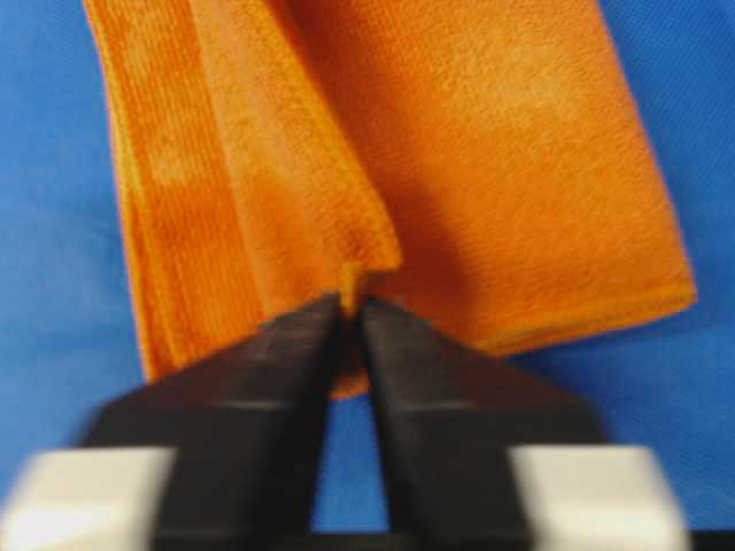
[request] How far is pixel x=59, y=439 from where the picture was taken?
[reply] about 21 cm
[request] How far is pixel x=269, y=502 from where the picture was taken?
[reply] about 8 cm
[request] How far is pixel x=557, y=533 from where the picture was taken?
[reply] about 8 cm
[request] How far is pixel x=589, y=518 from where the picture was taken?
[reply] about 8 cm
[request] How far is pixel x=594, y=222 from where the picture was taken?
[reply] about 20 cm
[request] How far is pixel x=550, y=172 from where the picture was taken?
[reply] about 20 cm
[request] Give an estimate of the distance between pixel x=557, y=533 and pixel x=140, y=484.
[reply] about 4 cm
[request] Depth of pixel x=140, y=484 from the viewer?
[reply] about 8 cm
